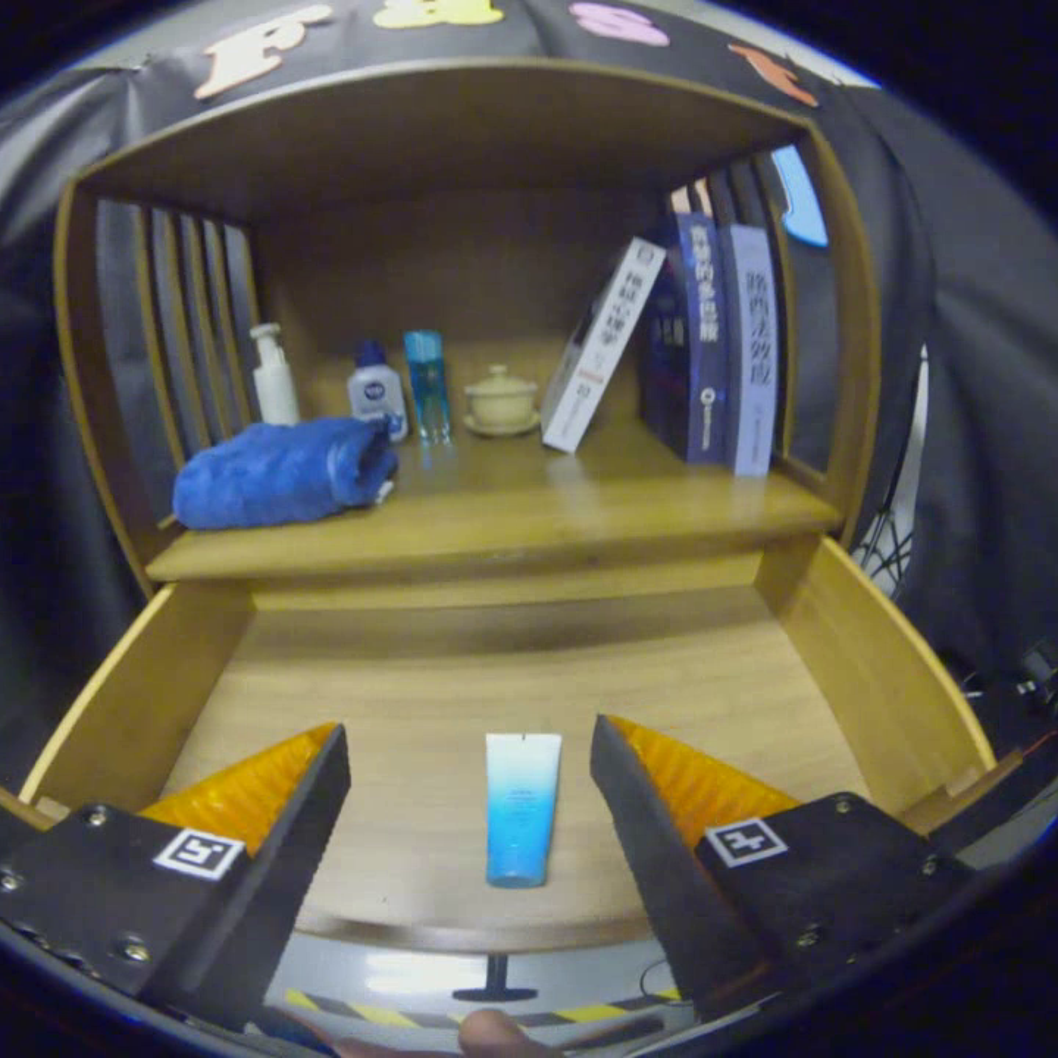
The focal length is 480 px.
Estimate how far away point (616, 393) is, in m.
0.552
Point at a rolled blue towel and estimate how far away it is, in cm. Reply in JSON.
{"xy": [282, 473], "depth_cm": 32.8}
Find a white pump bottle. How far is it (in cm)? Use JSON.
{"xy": [274, 376], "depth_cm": 46.0}
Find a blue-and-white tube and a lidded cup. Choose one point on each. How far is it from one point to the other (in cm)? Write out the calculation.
Blue-and-white tube: at (522, 808), depth: about 21.4 cm
Lidded cup: at (498, 400), depth: about 47.9 cm
Gap in the image plane: about 33.1 cm
Depth gap = 47.9 - 21.4 = 26.5 cm
Straight-line distance = sqrt(gap in the image plane^2 + depth gap^2) = sqrt(33.1^2 + 26.5^2) = 42.4 cm
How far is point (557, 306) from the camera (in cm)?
50.7
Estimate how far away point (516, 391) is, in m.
0.476
